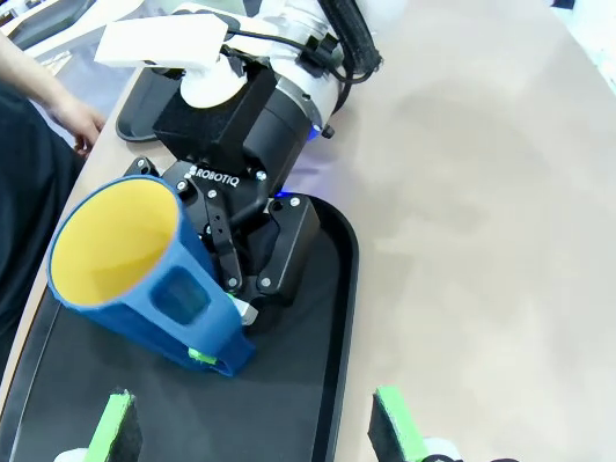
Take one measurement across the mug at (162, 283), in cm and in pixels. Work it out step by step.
True size ≈ 6.3 cm
Edges: (98, 322), (208, 256)
Size in pixels = √((208 - 98)² + (322 - 256)²) = 128 px
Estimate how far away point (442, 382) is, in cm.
23.1
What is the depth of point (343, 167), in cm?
33.1
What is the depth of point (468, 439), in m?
0.210
